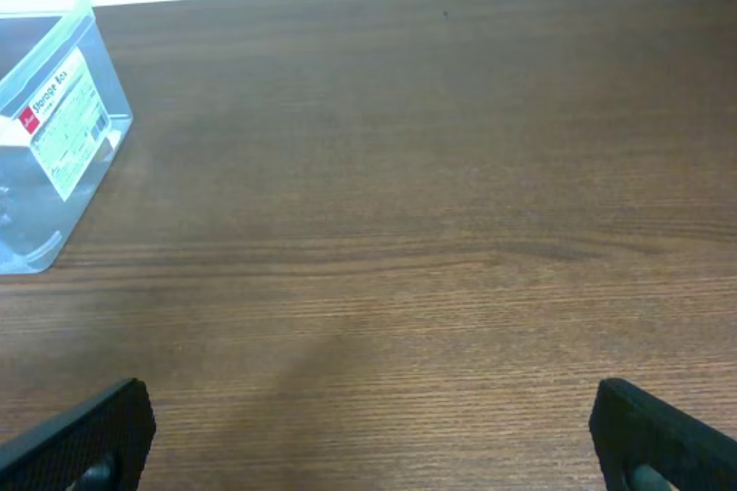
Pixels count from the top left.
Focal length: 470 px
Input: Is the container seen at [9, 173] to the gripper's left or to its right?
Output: left
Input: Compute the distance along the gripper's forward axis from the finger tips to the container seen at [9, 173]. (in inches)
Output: approximately 6.2 in
